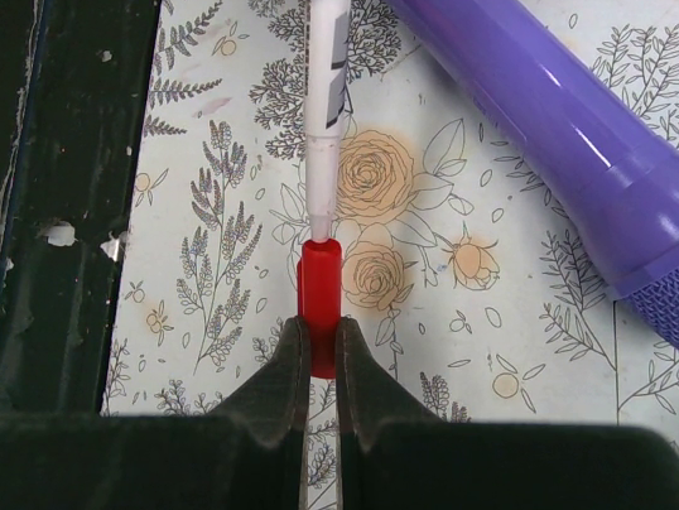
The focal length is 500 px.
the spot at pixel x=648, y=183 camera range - 146 millimetres.
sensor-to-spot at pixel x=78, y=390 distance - 220 millimetres.
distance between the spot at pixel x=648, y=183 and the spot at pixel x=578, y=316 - 57 millimetres.
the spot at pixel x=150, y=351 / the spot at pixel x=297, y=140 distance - 111 millimetres.
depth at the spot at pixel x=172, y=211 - 221 millimetres.
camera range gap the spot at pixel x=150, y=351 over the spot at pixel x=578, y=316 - 30 millimetres.
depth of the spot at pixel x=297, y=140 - 214 millimetres.
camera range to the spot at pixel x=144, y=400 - 211 millimetres.
